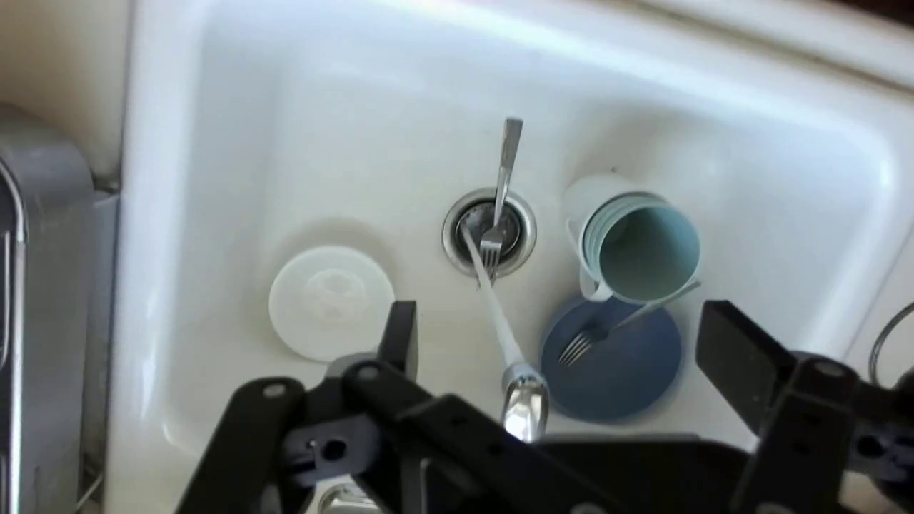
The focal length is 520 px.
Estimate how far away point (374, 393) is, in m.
0.108
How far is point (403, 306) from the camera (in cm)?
15.2
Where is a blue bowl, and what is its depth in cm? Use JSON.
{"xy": [614, 379], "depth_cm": 66.5}
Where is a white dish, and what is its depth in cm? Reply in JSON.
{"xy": [333, 303], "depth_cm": 61.0}
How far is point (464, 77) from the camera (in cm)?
52.9
